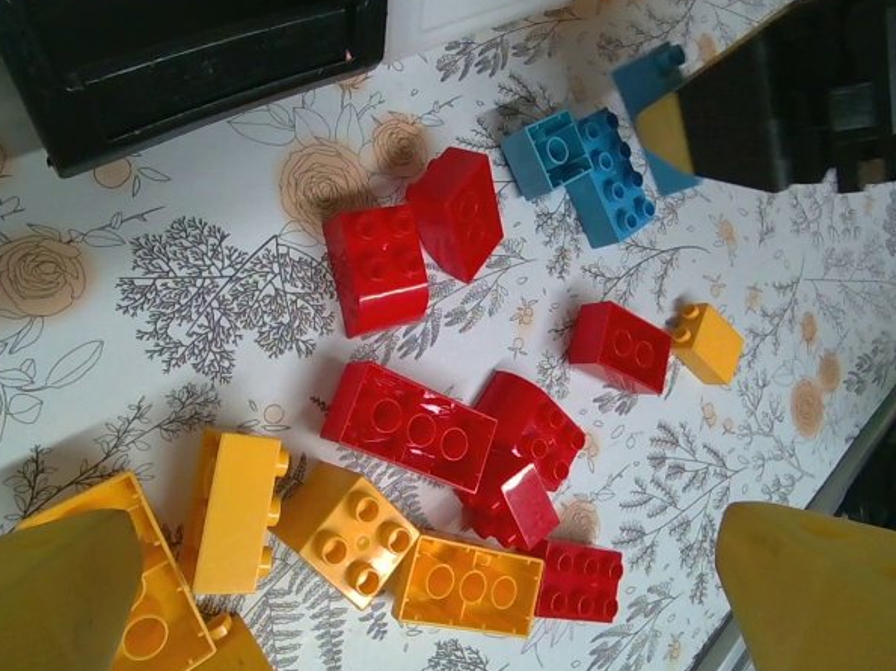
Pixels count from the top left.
[request] Looking from the camera, on which side of the orange-yellow brick at x=224, y=557 would you fail to find the blue brick at x=610, y=199, left or right?
[reply] left
[request] Tap the blue brick at x=610, y=199 on its left side, camera view. Does the blue brick at x=610, y=199 end up farther or closer, relative to the orange-yellow brick at x=224, y=557?
[reply] farther
[request] Would the blue brick at x=610, y=199 need a longer hook than the orange-yellow brick at x=224, y=557 to pull it in to the camera?
[reply] yes
